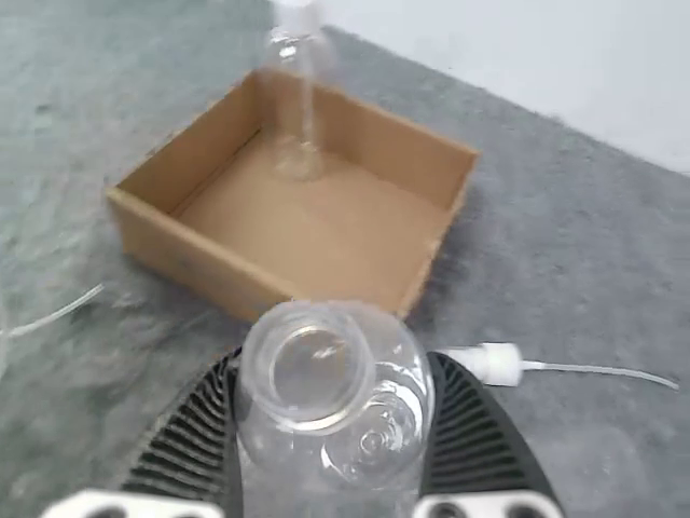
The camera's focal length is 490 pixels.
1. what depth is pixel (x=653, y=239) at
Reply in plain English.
From the viewpoint of this photo, pixel (x=653, y=239) is 32.9 cm away.
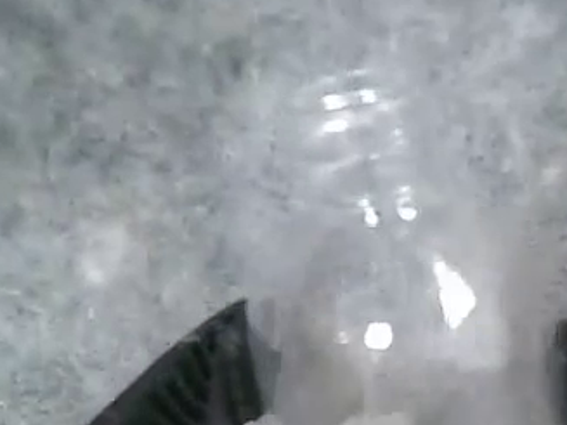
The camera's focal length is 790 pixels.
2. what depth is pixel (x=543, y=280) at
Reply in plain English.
From the viewpoint of this photo, pixel (x=543, y=280) is 14.7 cm away.
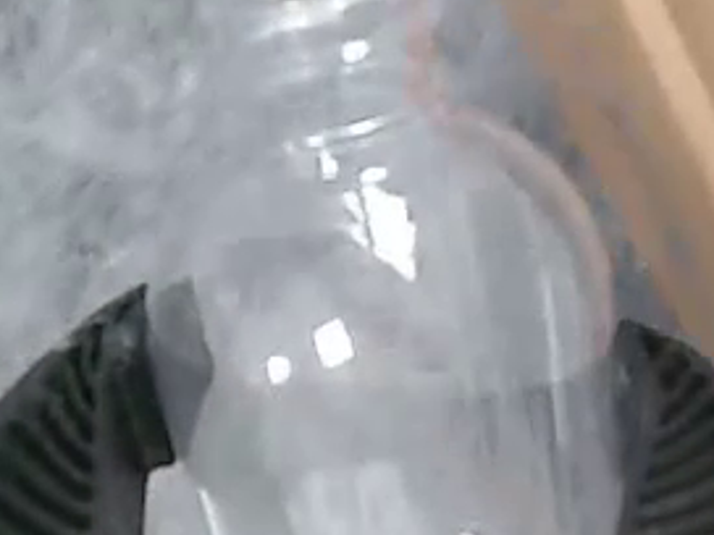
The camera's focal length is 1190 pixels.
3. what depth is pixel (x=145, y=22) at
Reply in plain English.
From the viewpoint of this photo, pixel (x=145, y=22) is 18.8 cm away.
